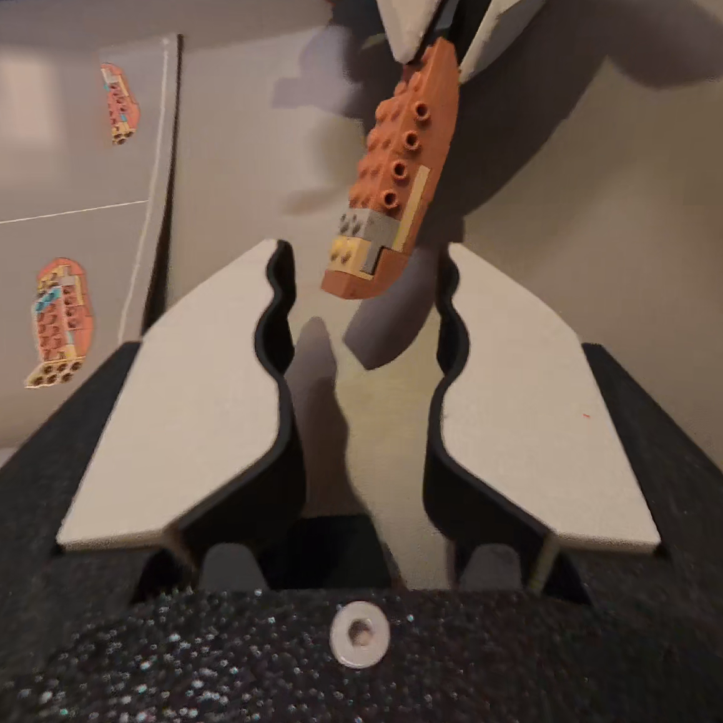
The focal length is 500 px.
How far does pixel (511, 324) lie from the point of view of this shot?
The estimated depth of pixel (511, 324) from the camera is 9.6 centimeters.
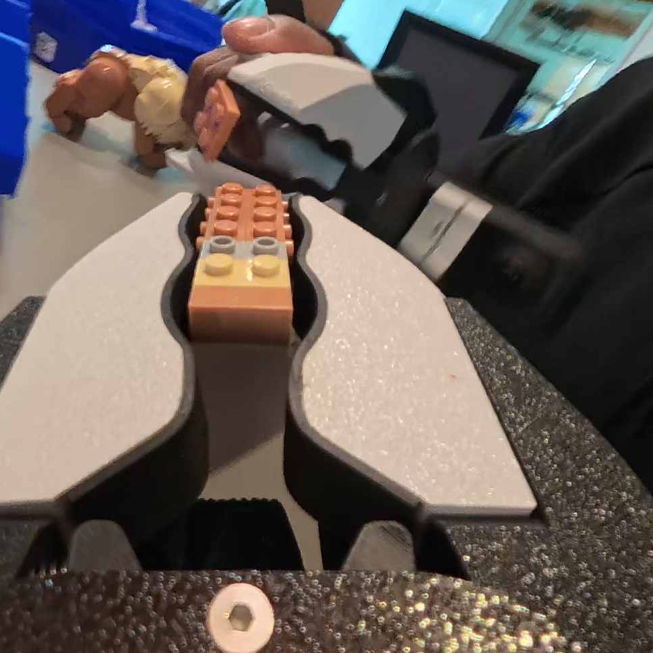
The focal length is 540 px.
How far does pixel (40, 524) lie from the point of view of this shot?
The estimated depth of pixel (40, 524) from the camera is 6.0 centimeters.
